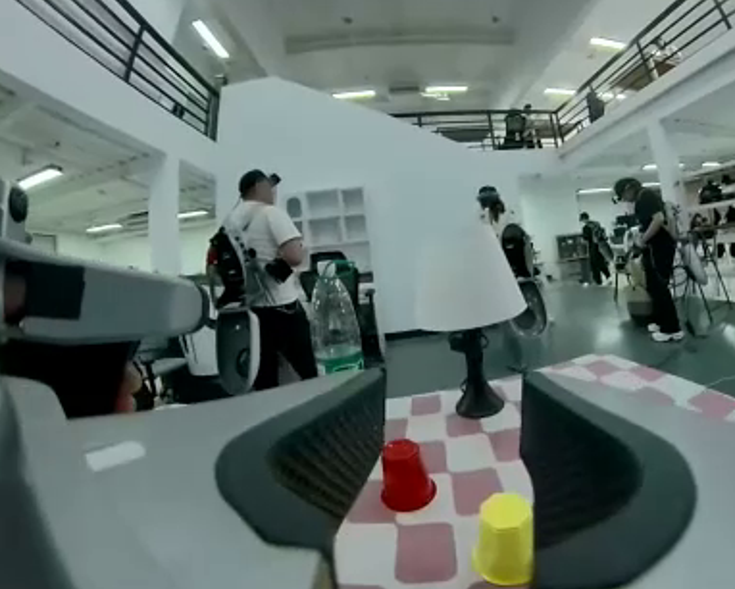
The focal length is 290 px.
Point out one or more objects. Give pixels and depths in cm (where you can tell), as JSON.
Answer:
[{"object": "yellow cup", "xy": [505, 537]}, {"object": "red cup", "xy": [403, 478], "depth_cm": 34.1}, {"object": "lamp", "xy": [460, 278], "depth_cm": 44.2}]

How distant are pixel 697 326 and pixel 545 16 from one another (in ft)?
16.889

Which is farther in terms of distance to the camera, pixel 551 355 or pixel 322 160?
pixel 322 160

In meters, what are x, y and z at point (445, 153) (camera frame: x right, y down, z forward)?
(0.837, -1.606, 2.962)

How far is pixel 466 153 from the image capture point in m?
2.961

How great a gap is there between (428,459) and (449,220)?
115.93 inches

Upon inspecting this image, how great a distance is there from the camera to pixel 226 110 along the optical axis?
3.124m

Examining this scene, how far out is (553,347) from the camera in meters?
2.177

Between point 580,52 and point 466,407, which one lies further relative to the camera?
point 580,52

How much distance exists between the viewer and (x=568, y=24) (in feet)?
8.195

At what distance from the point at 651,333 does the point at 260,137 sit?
445.8 centimetres

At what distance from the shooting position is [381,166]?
9.859ft

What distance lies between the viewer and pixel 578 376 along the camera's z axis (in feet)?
1.707

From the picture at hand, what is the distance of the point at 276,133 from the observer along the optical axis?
306.9 centimetres

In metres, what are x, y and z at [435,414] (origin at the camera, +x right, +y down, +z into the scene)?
(0.123, 0.239, 0.557)

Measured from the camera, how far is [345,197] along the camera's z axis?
9.980ft

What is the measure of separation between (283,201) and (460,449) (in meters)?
3.149

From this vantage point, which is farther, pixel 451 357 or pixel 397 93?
pixel 397 93
